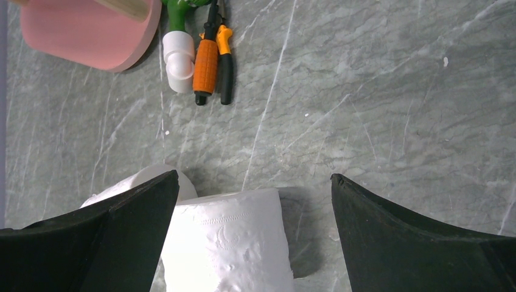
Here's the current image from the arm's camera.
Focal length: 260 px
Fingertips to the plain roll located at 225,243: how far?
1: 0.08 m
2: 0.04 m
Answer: 1
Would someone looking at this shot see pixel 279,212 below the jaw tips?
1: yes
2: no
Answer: 1
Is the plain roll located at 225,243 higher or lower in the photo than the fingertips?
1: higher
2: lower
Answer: 2
